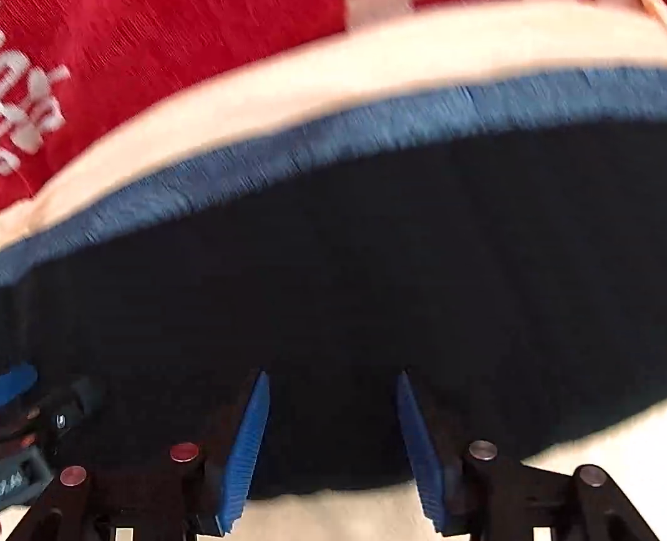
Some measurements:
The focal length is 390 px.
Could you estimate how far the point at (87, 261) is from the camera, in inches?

About 8.9 in from the camera.

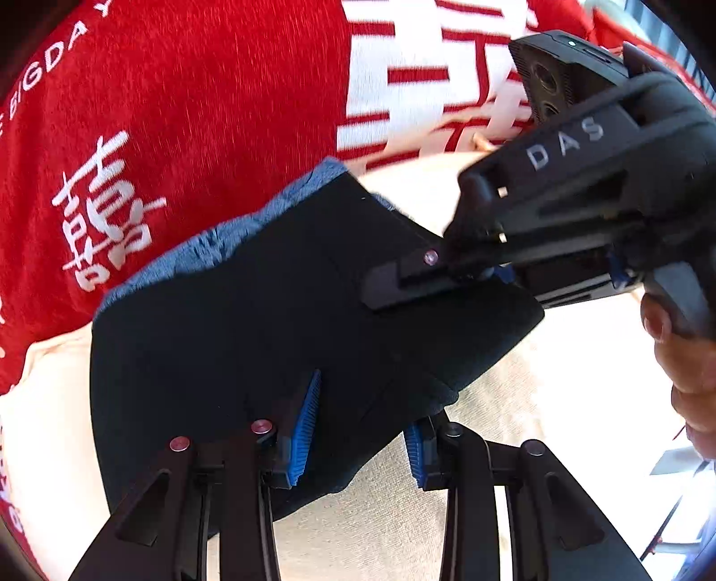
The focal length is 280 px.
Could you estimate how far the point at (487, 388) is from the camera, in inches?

About 7.3 in from the camera.

